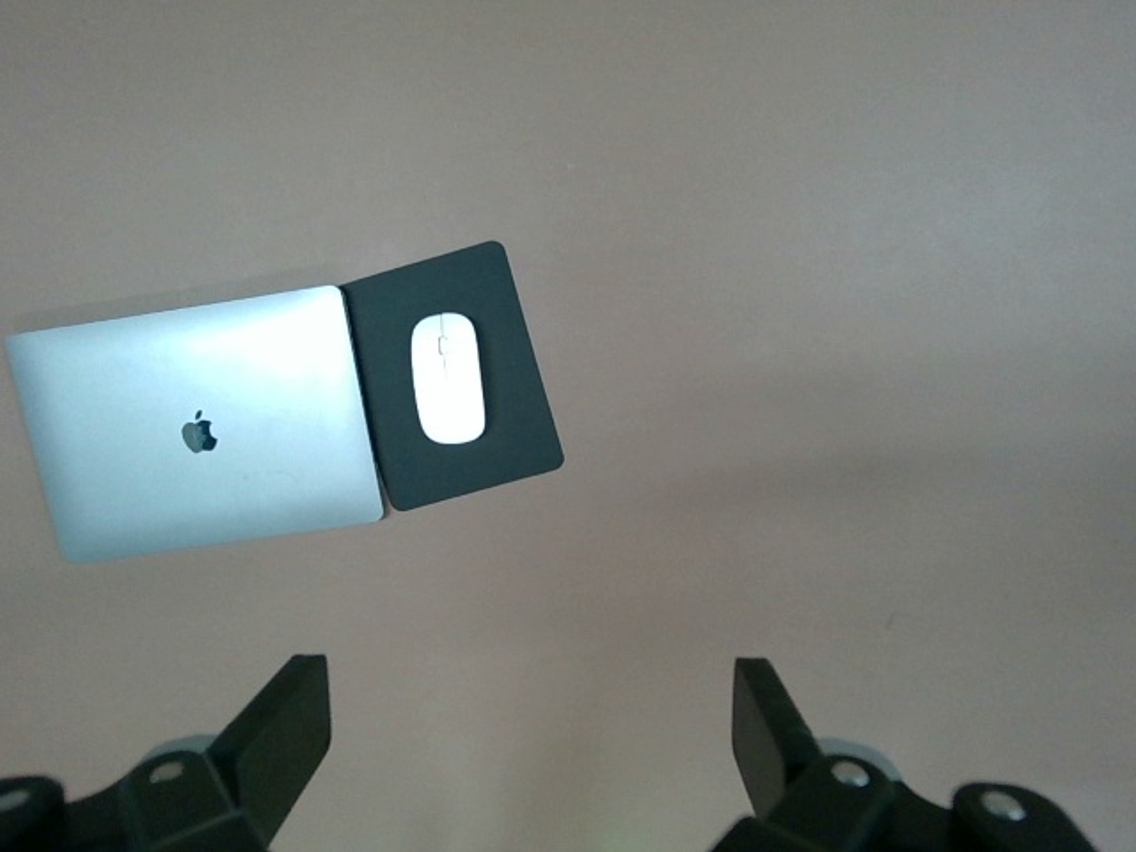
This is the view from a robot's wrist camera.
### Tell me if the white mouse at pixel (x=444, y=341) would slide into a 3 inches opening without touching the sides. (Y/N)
Y

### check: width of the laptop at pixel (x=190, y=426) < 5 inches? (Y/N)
N

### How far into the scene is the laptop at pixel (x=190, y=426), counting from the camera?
23.8 inches

